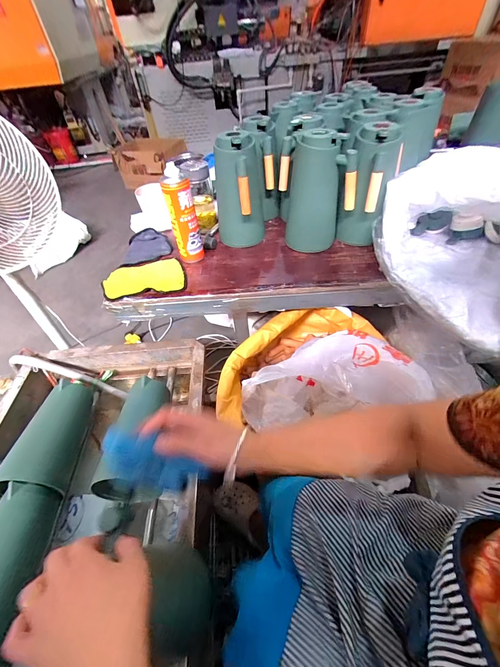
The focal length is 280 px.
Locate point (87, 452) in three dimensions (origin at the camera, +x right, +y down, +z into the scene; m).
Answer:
(-0.492, 0.362, 0.859)

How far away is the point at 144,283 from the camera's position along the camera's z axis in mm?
723

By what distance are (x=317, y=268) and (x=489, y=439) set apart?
1.694 ft

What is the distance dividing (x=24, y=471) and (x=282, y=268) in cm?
69.1

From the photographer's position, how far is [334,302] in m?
0.692

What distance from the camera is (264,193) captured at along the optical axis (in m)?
0.837

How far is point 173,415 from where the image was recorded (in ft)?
1.161

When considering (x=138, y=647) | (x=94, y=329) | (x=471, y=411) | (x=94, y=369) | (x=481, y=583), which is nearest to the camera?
(x=481, y=583)

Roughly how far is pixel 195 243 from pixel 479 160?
2.874ft

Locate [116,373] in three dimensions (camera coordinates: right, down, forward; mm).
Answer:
(-392, 117, 832)

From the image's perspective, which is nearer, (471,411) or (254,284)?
(471,411)

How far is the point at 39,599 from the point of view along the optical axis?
0.820 ft

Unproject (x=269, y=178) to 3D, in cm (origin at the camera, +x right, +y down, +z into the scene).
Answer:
(5.5, -44.0, 80.5)

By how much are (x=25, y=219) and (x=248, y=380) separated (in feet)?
2.249

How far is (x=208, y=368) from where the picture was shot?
139.8cm

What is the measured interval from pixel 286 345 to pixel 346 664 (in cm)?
66.6

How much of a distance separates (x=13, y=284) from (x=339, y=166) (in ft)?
3.198

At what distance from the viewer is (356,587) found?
357 millimetres

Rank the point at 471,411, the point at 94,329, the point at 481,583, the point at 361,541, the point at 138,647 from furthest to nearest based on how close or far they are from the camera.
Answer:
1. the point at 94,329
2. the point at 361,541
3. the point at 471,411
4. the point at 138,647
5. the point at 481,583

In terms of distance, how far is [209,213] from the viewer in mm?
902

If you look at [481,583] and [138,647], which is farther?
[138,647]

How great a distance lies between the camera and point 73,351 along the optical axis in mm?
786

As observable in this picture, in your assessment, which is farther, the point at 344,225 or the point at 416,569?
the point at 344,225
